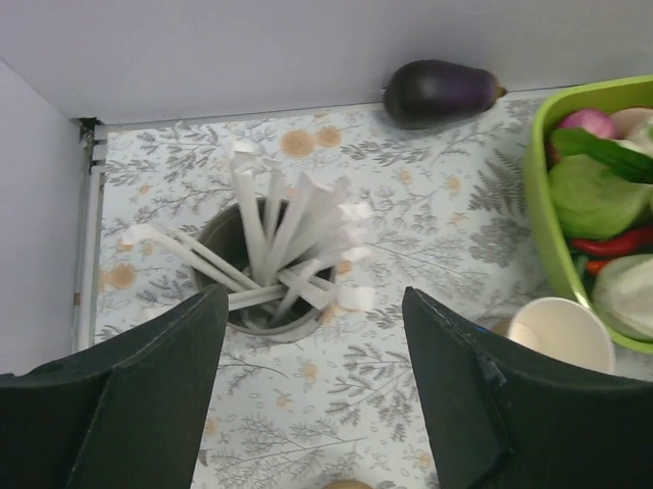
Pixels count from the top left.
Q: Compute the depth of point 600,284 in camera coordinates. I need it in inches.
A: Approximately 14.0 inches
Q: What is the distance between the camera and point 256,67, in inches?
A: Approximately 17.7 inches
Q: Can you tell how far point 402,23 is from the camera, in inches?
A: Approximately 16.1 inches
